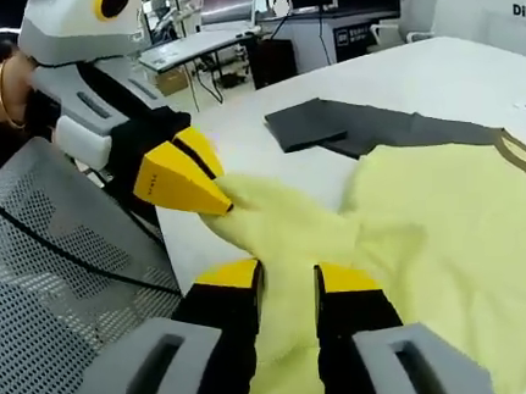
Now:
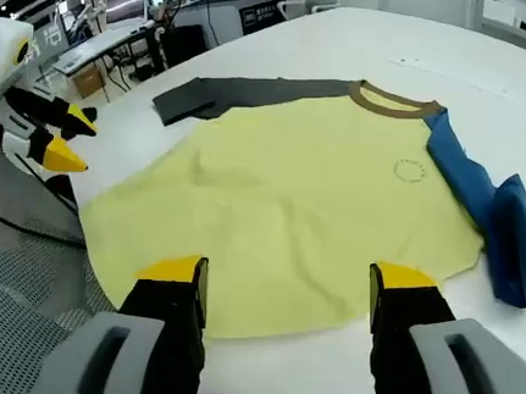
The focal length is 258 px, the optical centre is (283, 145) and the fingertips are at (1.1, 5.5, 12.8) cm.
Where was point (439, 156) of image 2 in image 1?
out of view
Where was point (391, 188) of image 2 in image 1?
out of view
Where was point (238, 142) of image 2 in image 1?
[392, 191]
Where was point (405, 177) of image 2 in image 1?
out of view
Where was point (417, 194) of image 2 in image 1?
out of view
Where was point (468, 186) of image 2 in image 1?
out of view
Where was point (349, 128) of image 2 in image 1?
[499, 185]
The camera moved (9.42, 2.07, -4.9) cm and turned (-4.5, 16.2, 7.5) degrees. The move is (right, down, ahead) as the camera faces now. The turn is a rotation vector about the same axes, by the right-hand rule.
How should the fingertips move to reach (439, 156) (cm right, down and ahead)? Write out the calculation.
Same point in image 1: out of view, so can't triangulate
Depth ≈ 24.4 cm
Right of the camera ≈ 17.0 cm
Down from the camera ≈ 1.2 cm
From the fingertips = (right, down, depth) − fingertips = (17.0, 1.2, 24.4) − (1.1, 5.5, 12.8) = (15.9, -4.3, 11.6) cm
Would the fingertips close on that exact spot? no
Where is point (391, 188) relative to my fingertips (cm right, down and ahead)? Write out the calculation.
Same point in image 1: out of view, so can't triangulate
Depth ≈ 22.8 cm
Right of the camera ≈ 10.2 cm
Down from the camera ≈ 4.1 cm
From the fingertips = (right, down, depth) − fingertips = (10.2, 4.1, 22.8) − (1.1, 5.5, 12.8) = (9.1, -1.4, 10.0) cm
Would the fingertips close on that exact spot? no
